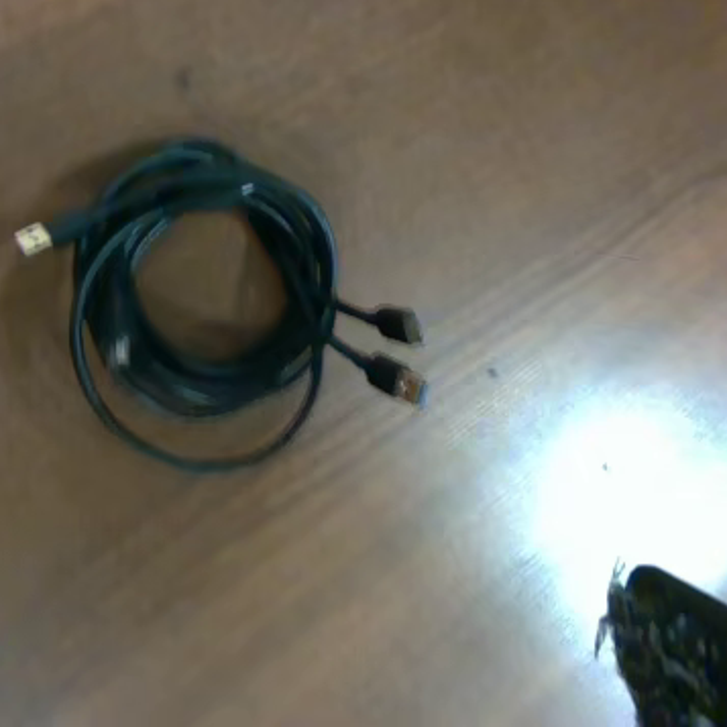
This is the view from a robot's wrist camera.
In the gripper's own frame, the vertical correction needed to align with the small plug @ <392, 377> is 7.3 cm down.
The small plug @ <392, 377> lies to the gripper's right.
